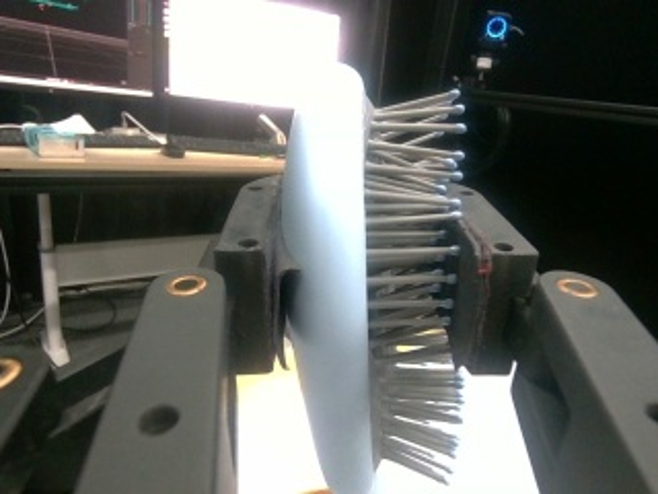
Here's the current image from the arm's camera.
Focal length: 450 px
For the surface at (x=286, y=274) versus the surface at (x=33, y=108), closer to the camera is the surface at (x=286, y=274).
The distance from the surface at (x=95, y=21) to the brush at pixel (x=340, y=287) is 1.580m.
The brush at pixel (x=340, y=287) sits 0.086m from the camera.
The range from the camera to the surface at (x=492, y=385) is 0.516m.
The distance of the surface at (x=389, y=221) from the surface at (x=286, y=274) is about 0.029m.
